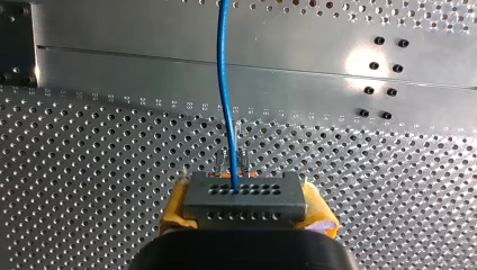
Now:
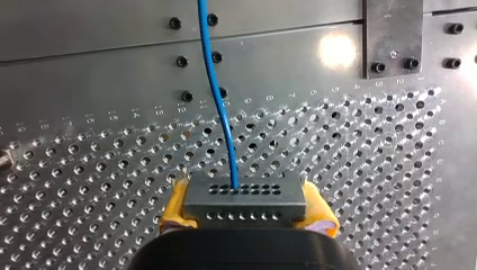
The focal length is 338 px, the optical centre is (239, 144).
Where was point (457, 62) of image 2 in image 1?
out of view
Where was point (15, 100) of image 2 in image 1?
[254, 93]
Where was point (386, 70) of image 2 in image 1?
out of view
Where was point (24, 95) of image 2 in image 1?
[261, 90]
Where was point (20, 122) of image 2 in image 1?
[252, 107]
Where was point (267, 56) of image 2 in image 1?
[424, 99]
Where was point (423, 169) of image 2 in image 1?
out of view
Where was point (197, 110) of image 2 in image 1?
[366, 124]
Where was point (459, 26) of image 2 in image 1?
out of view
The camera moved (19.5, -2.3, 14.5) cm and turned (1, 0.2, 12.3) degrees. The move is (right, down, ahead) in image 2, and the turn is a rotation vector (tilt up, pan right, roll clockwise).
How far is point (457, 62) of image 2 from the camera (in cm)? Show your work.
Match in image 1: out of view, so can't triangulate
Estimated depth ≈ 30.7 cm
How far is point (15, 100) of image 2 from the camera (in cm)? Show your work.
Match in image 1: (254, 93)
Lens distortion: small
Corrected for the turn = (254, 93) rotated by (-1, -0.2, -12.3) degrees = (242, 97)
Parallax in x = 242 − 15 = 227 px
Pixels from centre = 242 − 239 = 3 px
Depth = (focal length × move right − pixels from centre × move ahead) / parallax = (338 × 19.5 − 3 × 14.5) / 227 = (6591 − 43.5) / 227 = 6547.5 / 227 = 28.8 cm
